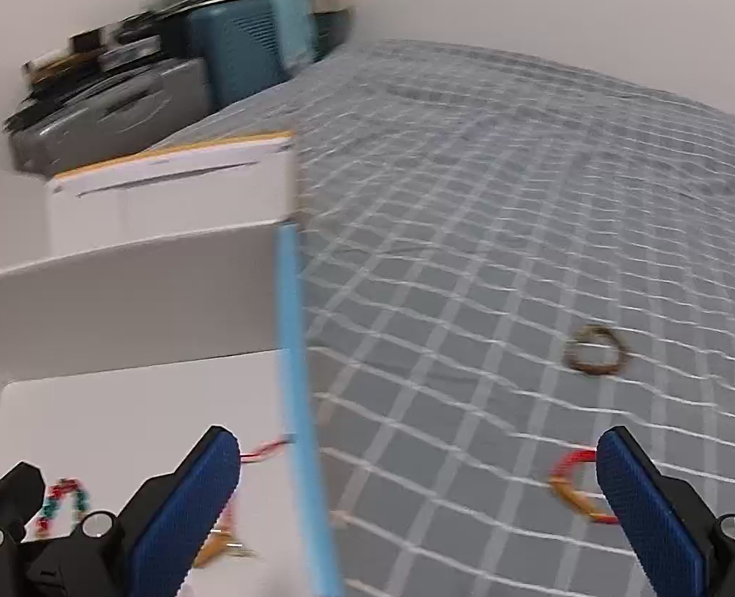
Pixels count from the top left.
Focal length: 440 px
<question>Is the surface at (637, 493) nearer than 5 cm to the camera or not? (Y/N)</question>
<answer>N</answer>
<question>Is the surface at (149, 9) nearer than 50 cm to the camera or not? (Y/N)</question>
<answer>N</answer>
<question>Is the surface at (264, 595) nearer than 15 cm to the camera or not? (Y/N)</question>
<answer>N</answer>
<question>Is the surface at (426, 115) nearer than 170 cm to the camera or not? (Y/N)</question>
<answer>Y</answer>
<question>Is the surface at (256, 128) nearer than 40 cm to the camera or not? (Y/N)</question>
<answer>N</answer>
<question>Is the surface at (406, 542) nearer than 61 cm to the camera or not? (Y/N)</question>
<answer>Y</answer>
